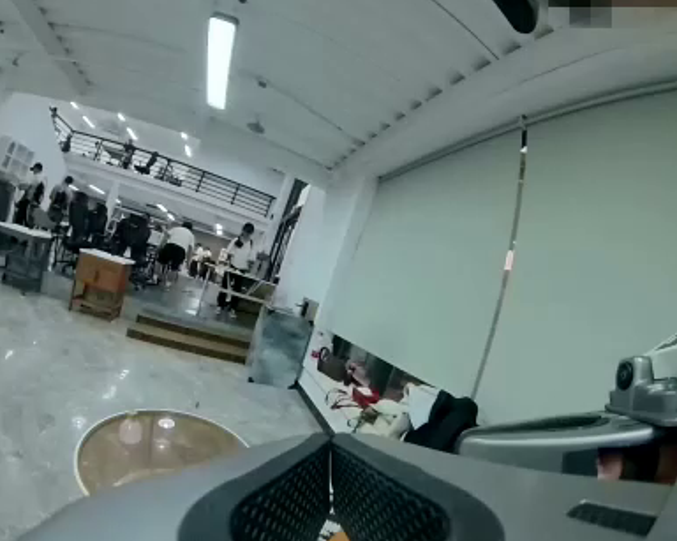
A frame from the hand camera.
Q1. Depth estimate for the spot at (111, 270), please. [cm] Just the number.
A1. 250.0

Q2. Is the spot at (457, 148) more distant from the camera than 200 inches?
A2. Nope

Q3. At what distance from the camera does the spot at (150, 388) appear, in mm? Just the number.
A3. 1630

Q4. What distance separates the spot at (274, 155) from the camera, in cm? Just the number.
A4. 354.8

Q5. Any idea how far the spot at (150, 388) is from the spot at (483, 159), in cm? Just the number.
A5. 300.2

